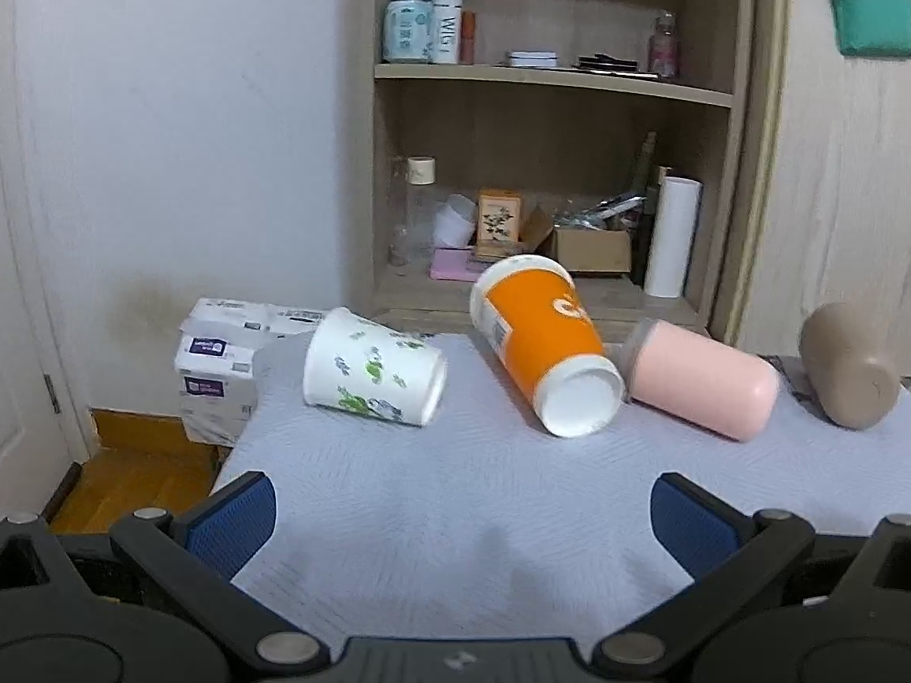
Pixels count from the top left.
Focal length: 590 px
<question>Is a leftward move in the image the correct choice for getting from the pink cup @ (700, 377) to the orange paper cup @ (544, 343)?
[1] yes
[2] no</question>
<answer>1</answer>
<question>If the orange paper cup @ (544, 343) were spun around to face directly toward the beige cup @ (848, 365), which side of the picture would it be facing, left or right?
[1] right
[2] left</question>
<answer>1</answer>
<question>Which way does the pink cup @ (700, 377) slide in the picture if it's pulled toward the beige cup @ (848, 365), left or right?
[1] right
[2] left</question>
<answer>1</answer>
